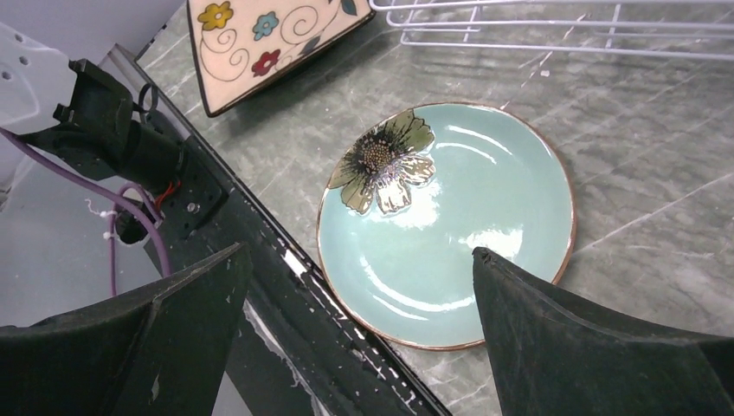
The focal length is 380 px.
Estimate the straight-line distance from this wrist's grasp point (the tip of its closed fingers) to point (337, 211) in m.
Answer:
0.184

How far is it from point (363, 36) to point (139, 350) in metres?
0.393

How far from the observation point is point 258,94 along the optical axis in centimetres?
44.0

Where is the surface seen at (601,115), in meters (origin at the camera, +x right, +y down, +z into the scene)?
(0.176, -0.070, 0.289)

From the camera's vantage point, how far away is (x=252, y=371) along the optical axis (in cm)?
32.8

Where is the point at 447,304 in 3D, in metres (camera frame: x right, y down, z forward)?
(0.055, 0.074, 0.284)

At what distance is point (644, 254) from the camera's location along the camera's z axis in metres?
0.251

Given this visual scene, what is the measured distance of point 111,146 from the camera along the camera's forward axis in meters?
0.345

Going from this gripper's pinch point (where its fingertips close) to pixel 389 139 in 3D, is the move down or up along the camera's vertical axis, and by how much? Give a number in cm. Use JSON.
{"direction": "up", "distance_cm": 7.8}

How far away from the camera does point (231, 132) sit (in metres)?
0.438

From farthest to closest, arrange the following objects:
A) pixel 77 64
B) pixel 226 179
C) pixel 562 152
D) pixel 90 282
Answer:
pixel 90 282 > pixel 226 179 > pixel 77 64 > pixel 562 152

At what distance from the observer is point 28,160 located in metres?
0.585

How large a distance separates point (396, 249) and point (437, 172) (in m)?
0.073

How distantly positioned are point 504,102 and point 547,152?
72 millimetres

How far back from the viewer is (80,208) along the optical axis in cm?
49.6

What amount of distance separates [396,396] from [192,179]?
315mm

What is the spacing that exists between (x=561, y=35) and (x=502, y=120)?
104mm

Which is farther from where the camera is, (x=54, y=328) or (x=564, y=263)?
(x=564, y=263)

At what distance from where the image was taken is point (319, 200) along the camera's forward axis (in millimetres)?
363

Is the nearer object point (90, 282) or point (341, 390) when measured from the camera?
point (341, 390)

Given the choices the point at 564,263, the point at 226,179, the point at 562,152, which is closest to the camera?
the point at 564,263

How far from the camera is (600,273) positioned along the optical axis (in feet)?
0.844

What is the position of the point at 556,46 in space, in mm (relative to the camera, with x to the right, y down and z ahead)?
(156, -137, 320)

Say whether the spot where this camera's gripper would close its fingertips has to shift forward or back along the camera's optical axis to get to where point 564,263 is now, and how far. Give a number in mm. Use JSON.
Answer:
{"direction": "forward", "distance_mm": 98}

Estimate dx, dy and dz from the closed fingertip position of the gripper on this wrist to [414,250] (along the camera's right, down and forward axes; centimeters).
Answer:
(3.8, 1.7, 15.6)

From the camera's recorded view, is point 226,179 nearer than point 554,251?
No

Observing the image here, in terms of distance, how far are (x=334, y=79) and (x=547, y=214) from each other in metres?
0.258
